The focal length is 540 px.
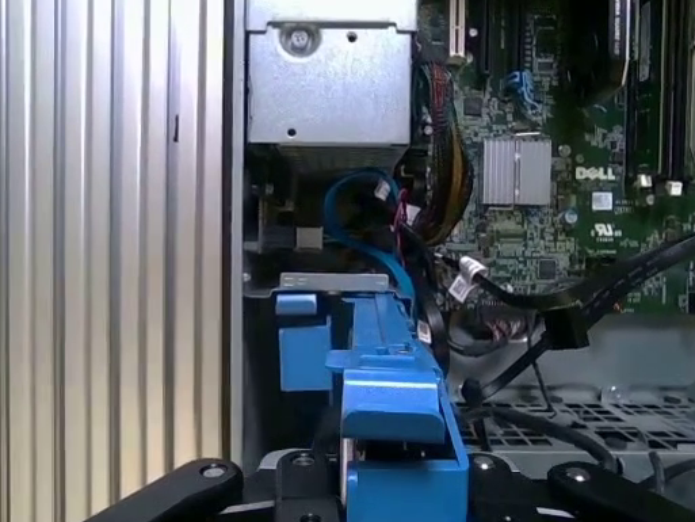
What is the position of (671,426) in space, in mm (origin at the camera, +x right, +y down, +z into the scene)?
(193, 98, 320)

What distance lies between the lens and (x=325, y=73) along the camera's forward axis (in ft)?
0.669

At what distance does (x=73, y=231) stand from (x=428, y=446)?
0.335 m

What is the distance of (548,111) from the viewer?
34.9 centimetres

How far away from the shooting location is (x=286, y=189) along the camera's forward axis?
251 millimetres

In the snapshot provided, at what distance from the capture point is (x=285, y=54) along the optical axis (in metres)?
0.203

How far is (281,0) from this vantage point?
201 millimetres

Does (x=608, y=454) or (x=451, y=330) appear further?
(x=451, y=330)

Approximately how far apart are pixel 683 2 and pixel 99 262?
16.65 inches

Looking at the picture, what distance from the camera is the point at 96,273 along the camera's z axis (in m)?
0.370

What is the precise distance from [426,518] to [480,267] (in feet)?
0.577

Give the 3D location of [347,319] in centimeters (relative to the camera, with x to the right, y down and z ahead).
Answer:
(0.0, 2.4, 22.2)

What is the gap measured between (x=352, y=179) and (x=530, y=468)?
17.6 cm

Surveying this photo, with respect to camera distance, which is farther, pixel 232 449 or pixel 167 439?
pixel 167 439

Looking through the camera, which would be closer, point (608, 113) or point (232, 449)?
point (232, 449)

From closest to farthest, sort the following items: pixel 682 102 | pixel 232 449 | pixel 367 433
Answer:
pixel 367 433
pixel 232 449
pixel 682 102

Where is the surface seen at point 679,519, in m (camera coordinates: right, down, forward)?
(0.059, 0.046, 0.095)

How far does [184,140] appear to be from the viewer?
1.218 feet

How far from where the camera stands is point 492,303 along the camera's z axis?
0.351 meters

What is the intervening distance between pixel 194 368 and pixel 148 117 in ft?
0.585

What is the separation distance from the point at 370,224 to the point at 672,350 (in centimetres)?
24.3

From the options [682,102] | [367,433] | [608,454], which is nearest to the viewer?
[367,433]

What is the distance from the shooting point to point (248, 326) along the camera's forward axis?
225mm
